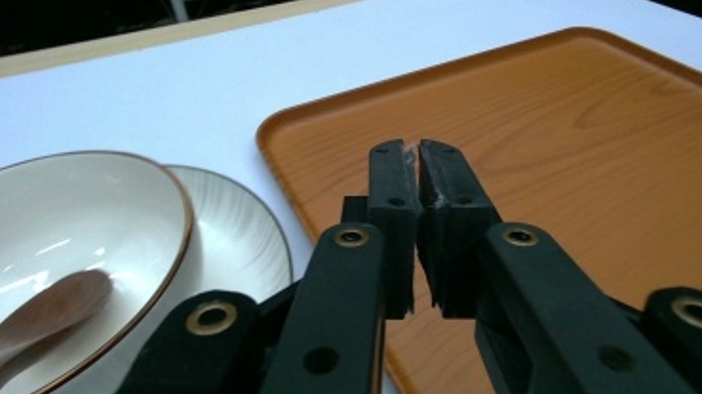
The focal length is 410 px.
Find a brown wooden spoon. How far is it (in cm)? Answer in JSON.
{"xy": [40, 315], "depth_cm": 16.2}
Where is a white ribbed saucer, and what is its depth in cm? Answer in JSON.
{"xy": [240, 233], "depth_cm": 22.3}
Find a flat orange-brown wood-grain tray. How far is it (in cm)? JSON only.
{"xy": [592, 147], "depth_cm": 30.7}
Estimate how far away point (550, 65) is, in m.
0.400
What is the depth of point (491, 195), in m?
0.268
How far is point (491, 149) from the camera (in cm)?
30.3
